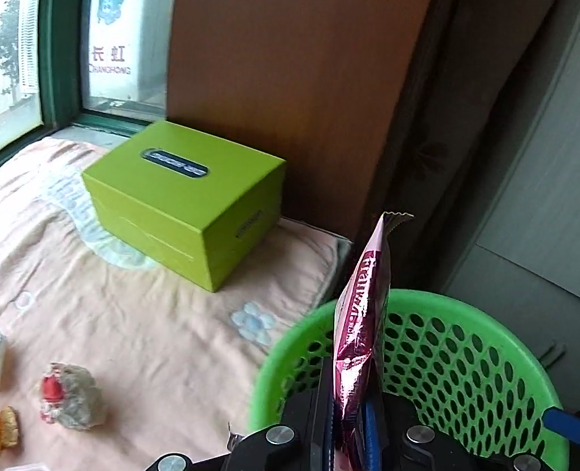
Along the viewing direction, how far away is the lime-green cardboard box located at 187,196 (m)? 0.324 m
Quick check: how far is the spot at 271,241 from the crumpled paper ball located at 73,396 (m)? 0.274 m
Check whether the spot at 192,454 lies at a greater depth than the snack wrapper located at 361,349. Reply YES or NO. YES
Need to know if the spot at 189,233 is further from the camera than the crumpled paper ball located at 73,396. Reply YES or NO. YES
Which of the wastebasket located at 514,349 or the peach-coloured blanket located at 118,304 is the shorter distance from the camera? the wastebasket
depth of the brown wooden panel located at 300,38
I need it in m. 0.326 m
Next, the distance between the lime-green cardboard box located at 187,196 and the peach-coloured blanket located at 118,304. I need it in m. 0.132 m
